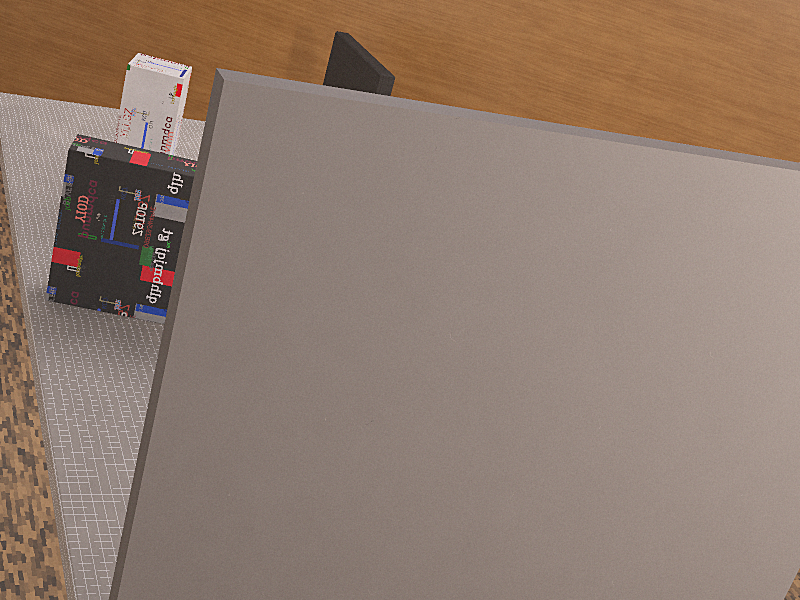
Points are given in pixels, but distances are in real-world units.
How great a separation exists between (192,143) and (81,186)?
69.7 cm

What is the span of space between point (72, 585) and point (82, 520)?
8.1 centimetres

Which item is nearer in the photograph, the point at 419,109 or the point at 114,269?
the point at 419,109

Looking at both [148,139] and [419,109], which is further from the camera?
[148,139]

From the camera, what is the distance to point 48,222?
152.7cm

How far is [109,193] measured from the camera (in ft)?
4.199

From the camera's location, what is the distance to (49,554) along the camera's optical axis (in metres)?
2.330

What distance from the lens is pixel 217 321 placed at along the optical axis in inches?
26.03

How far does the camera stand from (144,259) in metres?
1.317

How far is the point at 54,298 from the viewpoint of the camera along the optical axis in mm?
1330

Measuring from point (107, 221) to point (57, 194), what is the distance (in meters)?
0.362

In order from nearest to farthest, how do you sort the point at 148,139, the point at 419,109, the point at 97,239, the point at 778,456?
the point at 419,109 < the point at 778,456 < the point at 97,239 < the point at 148,139

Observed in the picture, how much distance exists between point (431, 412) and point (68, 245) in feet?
2.278

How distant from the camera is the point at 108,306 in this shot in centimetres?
133.9

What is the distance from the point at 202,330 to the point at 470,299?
6.61 inches

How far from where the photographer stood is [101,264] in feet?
4.317

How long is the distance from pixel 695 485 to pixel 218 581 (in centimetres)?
36.7

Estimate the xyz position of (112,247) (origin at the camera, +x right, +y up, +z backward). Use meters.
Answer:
(-0.327, 0.060, -1.308)

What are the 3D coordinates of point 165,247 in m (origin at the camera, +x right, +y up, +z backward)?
(-0.268, 0.060, -1.313)

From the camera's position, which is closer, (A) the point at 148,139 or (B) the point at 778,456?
(B) the point at 778,456

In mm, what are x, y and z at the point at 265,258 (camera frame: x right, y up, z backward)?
(-76, 24, -652)

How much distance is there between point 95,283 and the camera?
1.326 meters

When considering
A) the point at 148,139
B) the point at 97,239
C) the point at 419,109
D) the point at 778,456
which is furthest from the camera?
the point at 148,139
